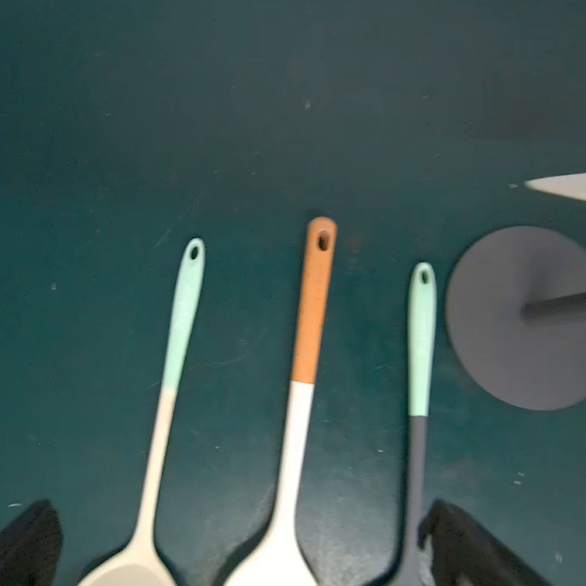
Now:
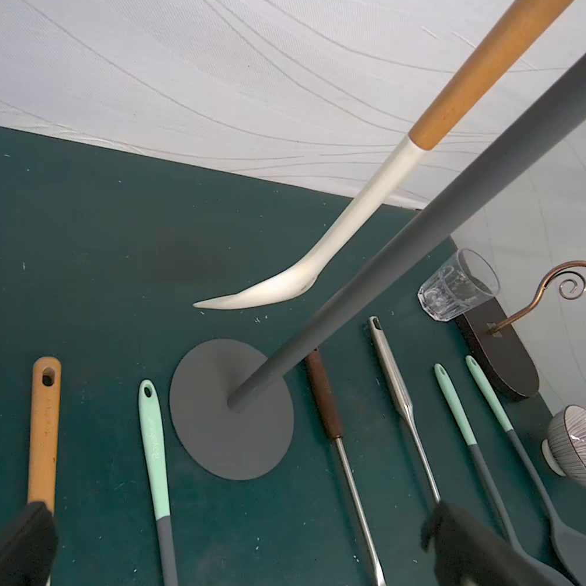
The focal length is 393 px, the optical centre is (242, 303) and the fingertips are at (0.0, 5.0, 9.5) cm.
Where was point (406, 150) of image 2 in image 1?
out of view
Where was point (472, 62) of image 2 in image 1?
out of view
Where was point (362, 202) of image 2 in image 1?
out of view
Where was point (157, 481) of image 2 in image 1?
[418, 378]
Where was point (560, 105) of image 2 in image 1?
out of view
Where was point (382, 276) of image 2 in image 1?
out of view
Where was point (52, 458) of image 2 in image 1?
[318, 325]
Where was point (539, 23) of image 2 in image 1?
out of view
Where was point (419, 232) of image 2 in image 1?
out of view
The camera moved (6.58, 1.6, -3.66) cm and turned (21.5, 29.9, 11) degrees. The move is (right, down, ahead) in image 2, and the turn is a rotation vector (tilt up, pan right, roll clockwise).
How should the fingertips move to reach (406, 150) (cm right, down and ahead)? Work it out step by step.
Match in image 1: out of view, so can't triangulate
Depth ~ 18.4 cm
Right of the camera ~ 7.7 cm
Down from the camera ~ -6.7 cm
Offset = (right, down, depth) - fingertips = (7.7, -6.7, 18.4) - (0.0, 5.0, 9.5) = (7.7, -11.7, 8.9) cm
Would the fingertips close on that exact spot? no
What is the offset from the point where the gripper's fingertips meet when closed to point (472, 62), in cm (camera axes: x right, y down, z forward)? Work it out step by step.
Match in image 1: out of view, so can't triangulate
Depth ~ 14.9 cm
Right of the camera ~ 8.8 cm
Down from the camera ~ -8.6 cm
Offset = (right, down, depth) - fingertips = (8.8, -8.6, 14.9) - (0.0, 5.0, 9.5) = (8.8, -13.6, 5.4) cm
Would the fingertips close on that exact spot? no
